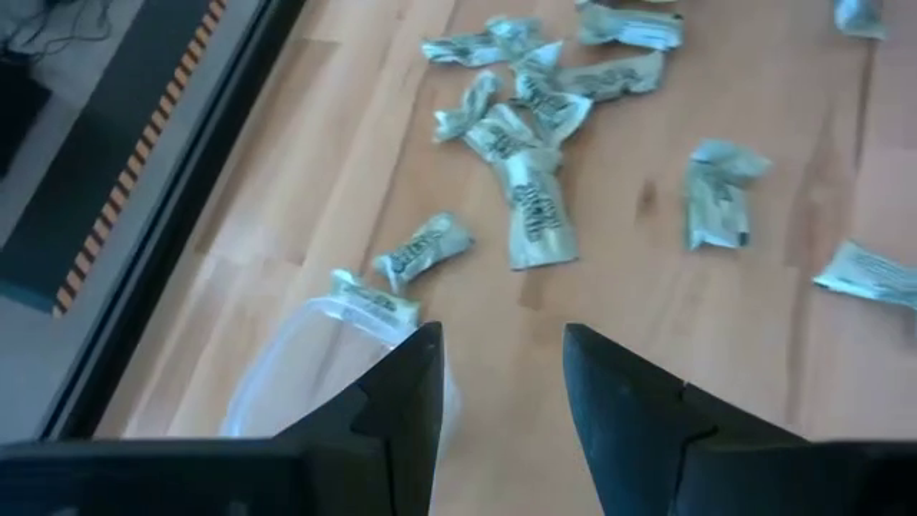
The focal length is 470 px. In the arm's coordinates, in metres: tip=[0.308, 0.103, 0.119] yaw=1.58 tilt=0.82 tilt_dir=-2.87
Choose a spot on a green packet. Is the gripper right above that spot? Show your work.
Green packet: at (440, 241)
Going straight down, the gripper lands at: (556, 407)
Error right in the picture ≈ -0.049 m
Error up in the picture ≈ 0.081 m
Picture right, in the arm's axes = (cos(yaw), sin(yaw)) = (cos(1.58), sin(1.58)) = (-0.009, 1.000)
Picture up, in the arm's axes = (-sin(yaw), cos(yaw)) = (-1.000, -0.009)
Move = error right · picture right + error up · picture up = -0.049 · (-0.009, 1.000) + 0.081 · (-1.000, -0.009) = (-0.081, -0.050) m
Goal = tip + move = (0.308, 0.103) + (-0.081, -0.050) = (0.227, 0.053) m
Length of the move = √((-0.081)² + (-0.050)²) = 0.095 m
Lined up (within 0.02 m)? 0.095 ≥ 0.02, so no
